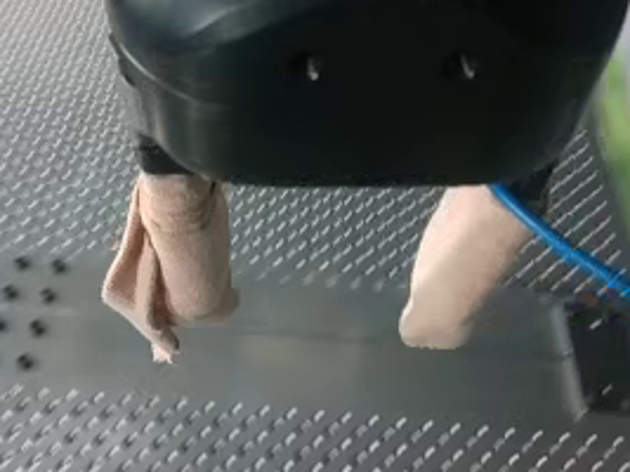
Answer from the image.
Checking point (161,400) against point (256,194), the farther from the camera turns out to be point (256,194).
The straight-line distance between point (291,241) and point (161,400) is 18.4 centimetres.
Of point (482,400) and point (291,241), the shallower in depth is point (482,400).
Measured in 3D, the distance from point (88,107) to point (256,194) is 20.5 centimetres.
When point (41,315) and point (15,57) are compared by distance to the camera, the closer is point (41,315).
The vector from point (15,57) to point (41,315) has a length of 34.5 centimetres.
